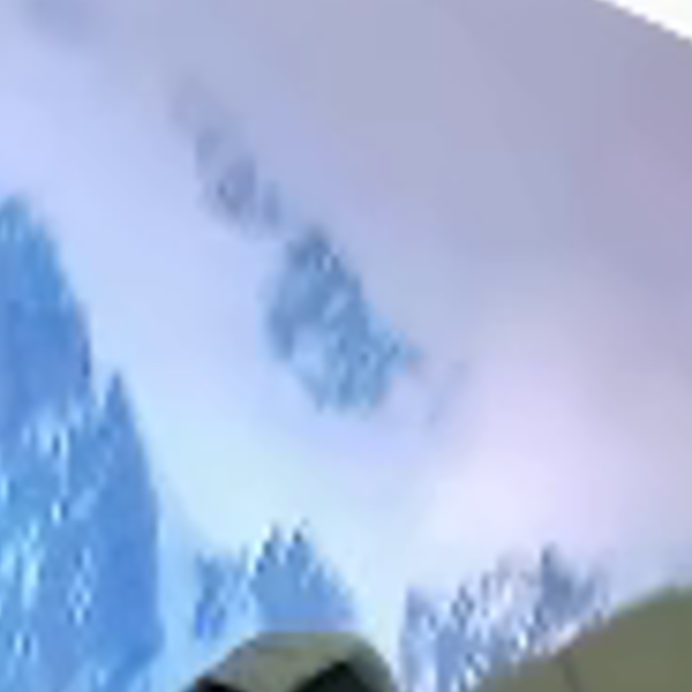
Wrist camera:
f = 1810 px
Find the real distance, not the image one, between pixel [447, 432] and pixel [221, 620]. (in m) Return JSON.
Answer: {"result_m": 0.122}
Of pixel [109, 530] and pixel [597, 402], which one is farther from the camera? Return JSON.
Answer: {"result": "pixel [597, 402]"}
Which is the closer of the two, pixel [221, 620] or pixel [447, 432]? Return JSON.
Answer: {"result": "pixel [221, 620]"}
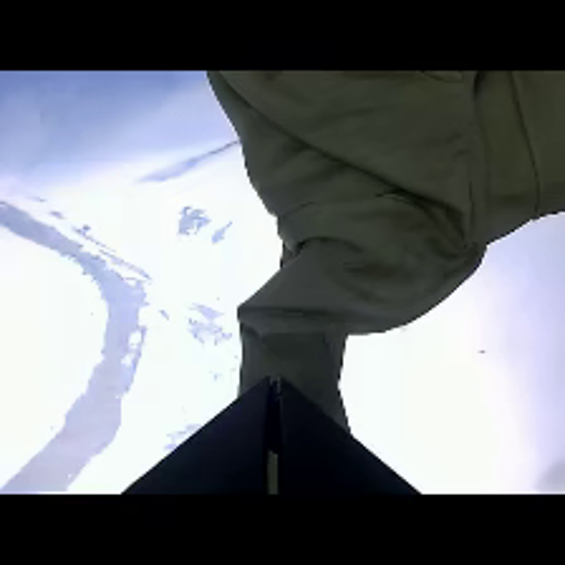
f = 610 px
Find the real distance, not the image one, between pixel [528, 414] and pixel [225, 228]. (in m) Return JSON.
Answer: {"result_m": 0.251}
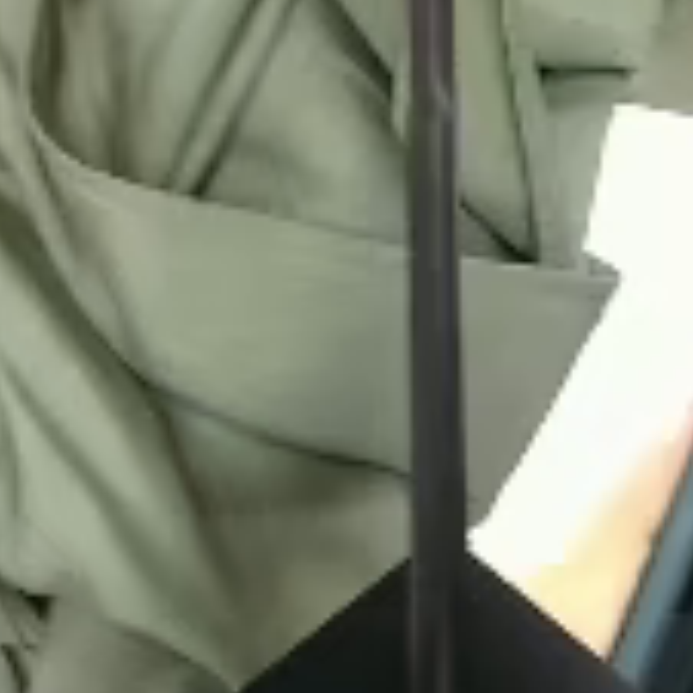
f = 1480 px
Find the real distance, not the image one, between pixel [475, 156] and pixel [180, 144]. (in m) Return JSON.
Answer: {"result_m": 0.084}
